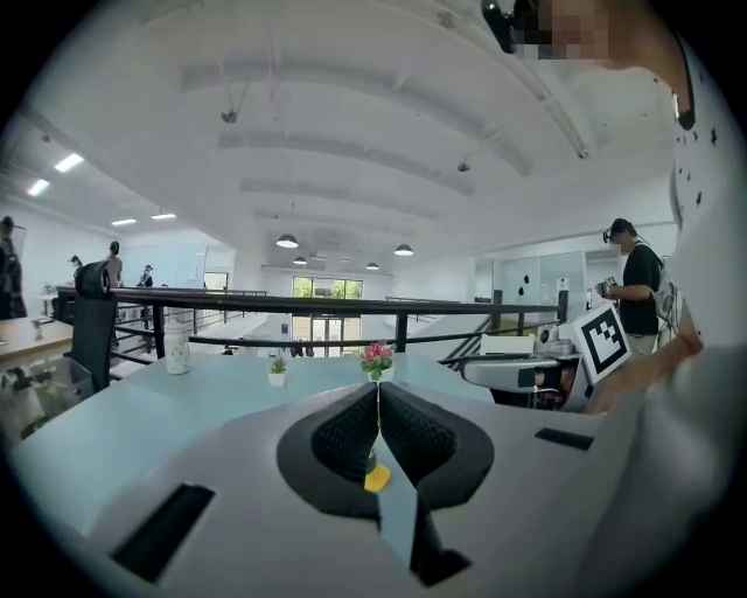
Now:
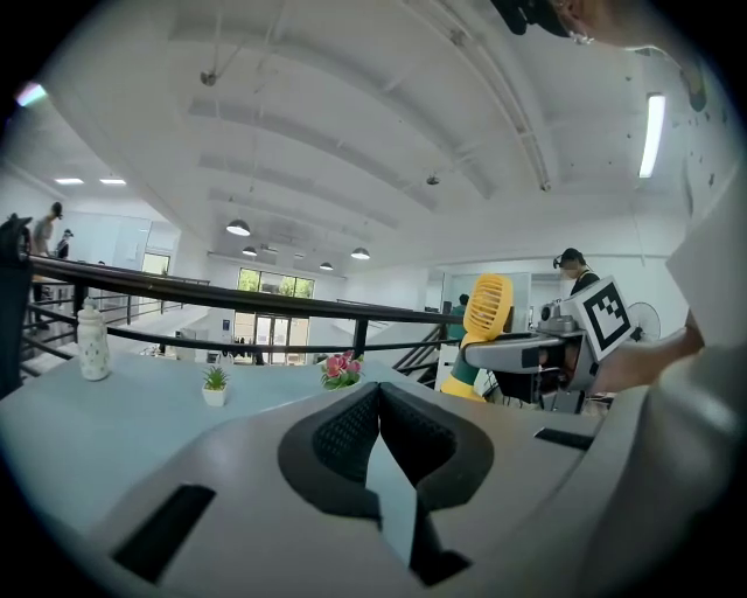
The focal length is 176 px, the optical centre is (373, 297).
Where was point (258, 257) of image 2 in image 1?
[308, 265]
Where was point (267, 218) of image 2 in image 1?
[312, 229]
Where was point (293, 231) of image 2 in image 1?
[337, 237]
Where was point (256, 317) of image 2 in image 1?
[311, 319]
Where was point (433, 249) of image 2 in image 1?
[477, 236]
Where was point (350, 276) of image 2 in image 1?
[397, 273]
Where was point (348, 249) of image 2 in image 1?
[391, 247]
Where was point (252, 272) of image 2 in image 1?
[305, 279]
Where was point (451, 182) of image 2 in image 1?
[483, 165]
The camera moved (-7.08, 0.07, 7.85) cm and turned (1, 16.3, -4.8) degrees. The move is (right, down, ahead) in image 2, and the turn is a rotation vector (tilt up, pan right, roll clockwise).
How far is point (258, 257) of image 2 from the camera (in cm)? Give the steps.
Match in image 1: (308, 265)
Lens distortion: too large to triangulate
Depth by eye ≈ 533.1 cm
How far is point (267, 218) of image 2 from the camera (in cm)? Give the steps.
Match in image 1: (312, 229)
Lens distortion: too large to triangulate
Depth by eye ≈ 461.0 cm
